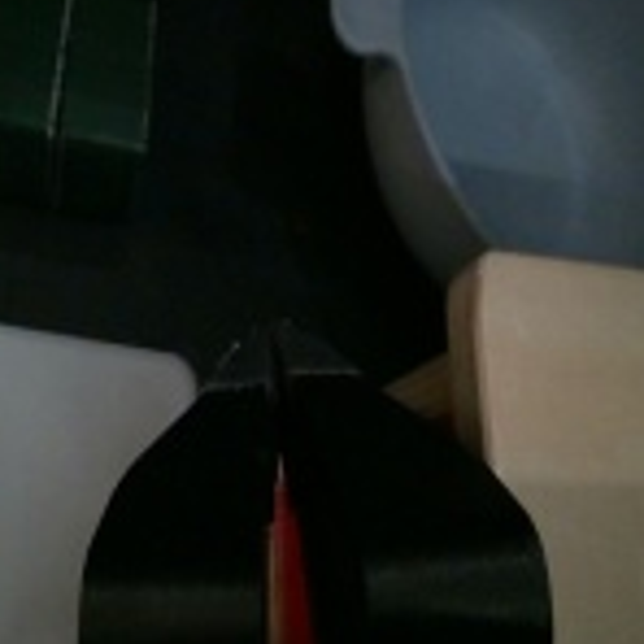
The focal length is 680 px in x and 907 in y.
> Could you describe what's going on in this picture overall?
A dark gripper reaches in from the bottom over a black surface in dim light. Around it are a pale flat item with a rounded corner on the left, a light wooden piece on the right, a bluish-grey rounded container at the upper right, and something dark green and boxy at the upper left.
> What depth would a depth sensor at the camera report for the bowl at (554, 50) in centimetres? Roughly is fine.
28 cm.
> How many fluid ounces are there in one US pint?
There are 16 US fluid ounces in one US pint.
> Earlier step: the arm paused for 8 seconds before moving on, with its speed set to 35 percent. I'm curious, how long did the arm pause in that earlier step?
The arm paused for 8 seconds.
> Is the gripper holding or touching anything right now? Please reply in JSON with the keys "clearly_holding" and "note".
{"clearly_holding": null, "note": "Something red shows in the narrow gap between the jaws, but it isn't clear whether it is being gripped."}
